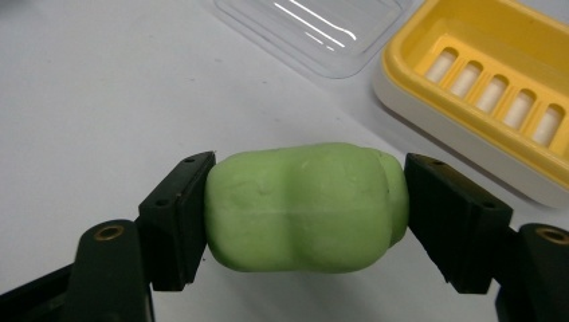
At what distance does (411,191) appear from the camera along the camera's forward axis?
91 millimetres

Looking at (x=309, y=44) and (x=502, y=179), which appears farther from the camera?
(x=309, y=44)

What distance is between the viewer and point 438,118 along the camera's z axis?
0.153 m

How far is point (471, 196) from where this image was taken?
0.230 feet

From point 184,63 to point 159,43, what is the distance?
1.06 inches

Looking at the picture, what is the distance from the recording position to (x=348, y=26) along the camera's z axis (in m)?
0.211

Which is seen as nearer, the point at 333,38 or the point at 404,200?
the point at 404,200

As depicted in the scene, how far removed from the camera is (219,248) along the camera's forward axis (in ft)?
0.256

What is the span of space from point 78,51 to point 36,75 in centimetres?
3.0

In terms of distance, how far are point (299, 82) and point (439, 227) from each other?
5.35 inches

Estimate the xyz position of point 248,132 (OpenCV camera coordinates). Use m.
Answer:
(-0.021, -0.017, 0.177)

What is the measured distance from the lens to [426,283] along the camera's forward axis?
0.474 ft

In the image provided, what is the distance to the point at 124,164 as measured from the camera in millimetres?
168

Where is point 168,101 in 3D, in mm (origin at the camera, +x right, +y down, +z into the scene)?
(-73, -38, 185)

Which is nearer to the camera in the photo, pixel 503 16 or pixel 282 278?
pixel 282 278

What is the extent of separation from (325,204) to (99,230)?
52mm

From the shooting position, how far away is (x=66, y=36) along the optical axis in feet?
0.669
